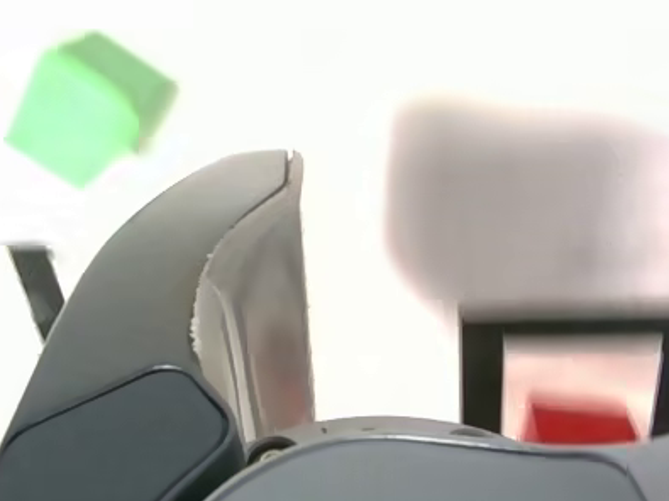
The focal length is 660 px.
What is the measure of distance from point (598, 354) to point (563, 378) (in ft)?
0.06

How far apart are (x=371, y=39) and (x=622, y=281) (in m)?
0.13

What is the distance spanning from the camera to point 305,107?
0.24 m

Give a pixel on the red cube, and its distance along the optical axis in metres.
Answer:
(580, 418), 0.295 metres

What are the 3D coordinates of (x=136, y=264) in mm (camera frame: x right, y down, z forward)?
(-27, 2, 88)

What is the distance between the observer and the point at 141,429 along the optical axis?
0.223ft

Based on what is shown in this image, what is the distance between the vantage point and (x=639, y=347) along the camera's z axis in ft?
0.90

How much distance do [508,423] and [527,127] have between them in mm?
137

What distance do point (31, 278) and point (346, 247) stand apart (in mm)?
143

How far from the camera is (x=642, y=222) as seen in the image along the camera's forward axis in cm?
24.9

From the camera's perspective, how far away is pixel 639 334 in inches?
10.73

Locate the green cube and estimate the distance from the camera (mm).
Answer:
(87, 107), 204 mm

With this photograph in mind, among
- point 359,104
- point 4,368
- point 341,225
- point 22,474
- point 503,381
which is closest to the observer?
point 22,474

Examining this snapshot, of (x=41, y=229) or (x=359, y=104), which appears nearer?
(x=359, y=104)

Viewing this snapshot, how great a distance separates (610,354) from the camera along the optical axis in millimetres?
279

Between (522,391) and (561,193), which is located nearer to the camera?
(561,193)

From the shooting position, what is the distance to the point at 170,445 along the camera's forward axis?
0.217 feet

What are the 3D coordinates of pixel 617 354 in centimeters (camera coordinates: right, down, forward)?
(11.5, 4.2, 27.9)

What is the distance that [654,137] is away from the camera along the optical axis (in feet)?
0.77
